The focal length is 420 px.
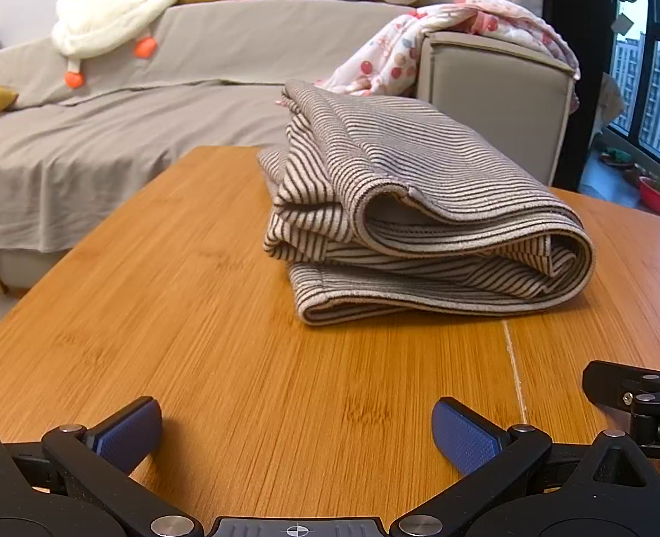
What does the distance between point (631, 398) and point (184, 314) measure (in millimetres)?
201

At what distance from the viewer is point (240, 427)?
14.5cm

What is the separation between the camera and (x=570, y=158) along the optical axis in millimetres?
1099

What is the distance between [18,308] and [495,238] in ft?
0.830

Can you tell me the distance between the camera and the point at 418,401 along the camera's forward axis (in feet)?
0.525

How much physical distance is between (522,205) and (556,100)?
509 millimetres

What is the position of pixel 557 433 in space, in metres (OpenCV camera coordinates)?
(0.096, 0.065, 0.146)

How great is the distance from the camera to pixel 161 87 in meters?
1.017

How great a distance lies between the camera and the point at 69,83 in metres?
1.148

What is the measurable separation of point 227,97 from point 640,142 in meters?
3.100

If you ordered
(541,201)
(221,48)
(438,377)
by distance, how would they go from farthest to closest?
(221,48) > (541,201) > (438,377)

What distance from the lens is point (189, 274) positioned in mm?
224

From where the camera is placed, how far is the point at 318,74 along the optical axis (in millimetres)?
1118

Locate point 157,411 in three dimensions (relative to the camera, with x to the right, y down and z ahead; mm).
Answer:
(-60, 49, 133)

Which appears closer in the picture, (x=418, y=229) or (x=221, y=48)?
(x=418, y=229)

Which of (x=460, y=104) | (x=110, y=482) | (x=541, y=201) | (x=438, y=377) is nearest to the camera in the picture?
(x=110, y=482)

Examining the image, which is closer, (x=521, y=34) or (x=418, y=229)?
(x=418, y=229)

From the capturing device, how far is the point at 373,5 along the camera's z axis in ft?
3.342

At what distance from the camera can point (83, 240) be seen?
0.253 meters

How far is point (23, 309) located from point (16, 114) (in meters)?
1.308

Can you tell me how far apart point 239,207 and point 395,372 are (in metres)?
0.175

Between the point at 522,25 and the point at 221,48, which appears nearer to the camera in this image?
the point at 522,25

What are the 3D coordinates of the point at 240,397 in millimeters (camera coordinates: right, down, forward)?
(-35, 50, 157)
